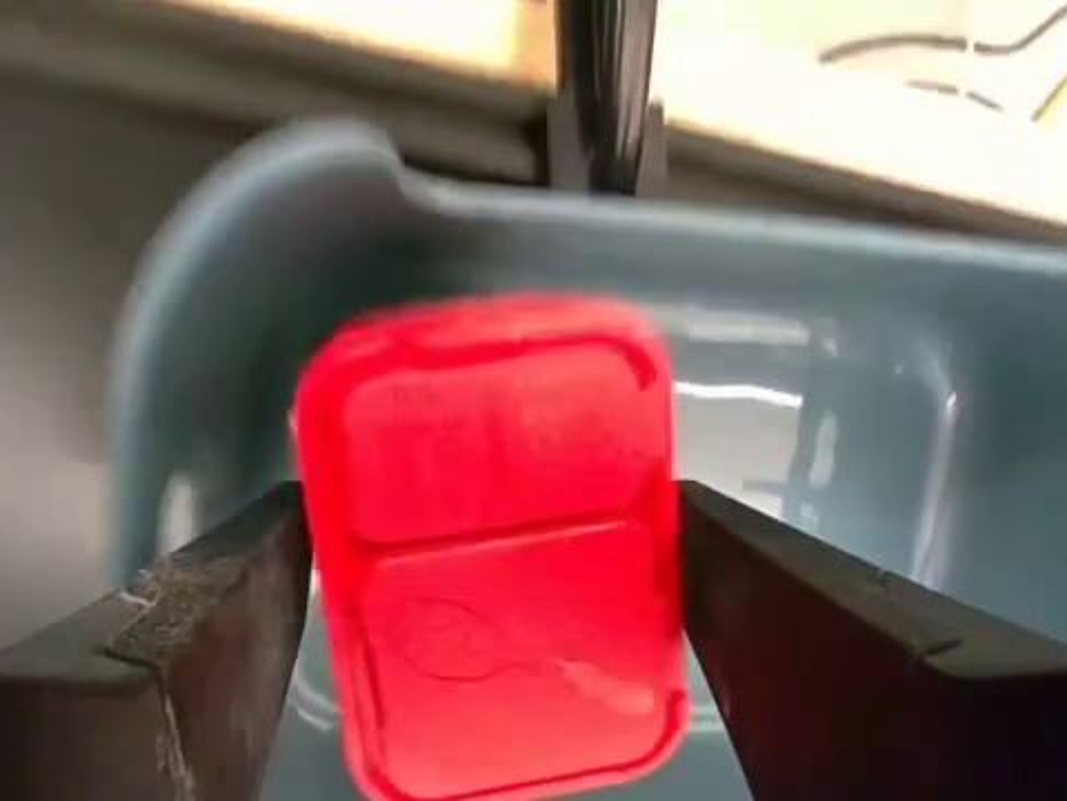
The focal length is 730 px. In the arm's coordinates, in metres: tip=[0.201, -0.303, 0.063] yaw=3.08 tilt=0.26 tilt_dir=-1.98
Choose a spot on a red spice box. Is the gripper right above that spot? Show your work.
Red spice box: pixel (492, 546)
Spot straight below the gripper: (506, 516)
Error right in the picture ≈ -0.005 m
Error up in the picture ≈ 0.000 m
Picture right, in the arm's axes = (cos(yaw), sin(yaw)) = (cos(3.08), sin(3.08)) = (-0.998, 0.062)
Picture up, in the arm's axes = (-sin(yaw), cos(yaw)) = (-0.062, -0.998)
Move = error right × picture right + error up × picture up = -0.005 × (-0.998, 0.062) + 0.000 × (-0.062, -0.998) = (0.005, 0.000) m
New position = tip + move = (0.201, -0.303) + (0.005, 0.000) = (0.206, -0.303) m
Distance to move = √(0.005² + 0.000²) = 0.005 m
Lined up (within 0.02 m)? 0.005 < 0.02, so yes
